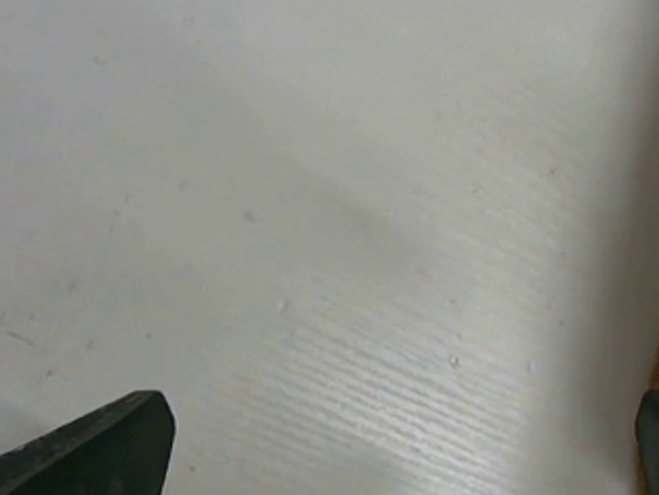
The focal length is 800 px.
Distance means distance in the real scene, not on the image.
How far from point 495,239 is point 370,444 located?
7.0cm

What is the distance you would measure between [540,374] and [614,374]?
0.025m

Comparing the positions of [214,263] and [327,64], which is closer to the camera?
[214,263]

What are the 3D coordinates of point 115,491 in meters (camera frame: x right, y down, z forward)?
(-0.034, 0.039, 0.129)

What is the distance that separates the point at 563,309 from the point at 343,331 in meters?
0.068

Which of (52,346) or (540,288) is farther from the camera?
(540,288)

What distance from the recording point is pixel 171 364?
0.198m

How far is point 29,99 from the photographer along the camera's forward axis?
0.682ft

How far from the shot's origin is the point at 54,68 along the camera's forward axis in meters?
0.212

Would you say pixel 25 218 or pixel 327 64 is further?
pixel 327 64

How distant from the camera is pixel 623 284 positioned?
238mm

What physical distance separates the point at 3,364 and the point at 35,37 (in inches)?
3.22

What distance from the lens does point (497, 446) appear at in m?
0.213

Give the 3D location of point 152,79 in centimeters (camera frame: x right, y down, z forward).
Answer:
(-4.5, -4.3, 21.7)

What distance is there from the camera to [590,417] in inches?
8.76

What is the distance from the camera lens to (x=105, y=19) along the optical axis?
21.9 centimetres

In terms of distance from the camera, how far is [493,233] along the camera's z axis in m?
0.231

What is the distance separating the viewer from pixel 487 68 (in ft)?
0.807

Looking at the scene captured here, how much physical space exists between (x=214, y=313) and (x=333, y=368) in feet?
0.109

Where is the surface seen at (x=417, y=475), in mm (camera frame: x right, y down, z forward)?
(23, 60, 205)

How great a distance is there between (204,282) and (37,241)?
0.129ft
